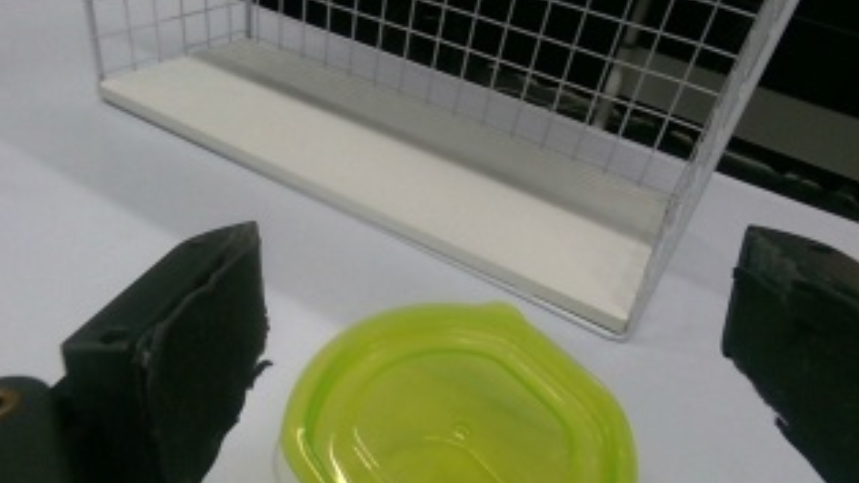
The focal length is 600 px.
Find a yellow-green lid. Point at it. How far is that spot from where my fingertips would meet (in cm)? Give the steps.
Where the fingertips would meet: at (482, 266), depth ≈ 11.2 cm
Yellow-green lid: at (459, 435), depth ≈ 18.4 cm
Forward = object depth - fingertip depth = 18.4 - 11.2 = 7.2 cm
Right of the fingertips ≈ -0.1 cm
Down from the fingertips ≈ 5.7 cm
Total distance = sqrt(forward^2 + right^2 + down^2) = sqrt(7.2^2 + (-0.1)^2 + 5.7^2) = 9.2 cm
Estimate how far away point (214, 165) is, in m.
0.386
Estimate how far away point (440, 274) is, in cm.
33.8
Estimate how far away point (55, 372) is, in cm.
24.2
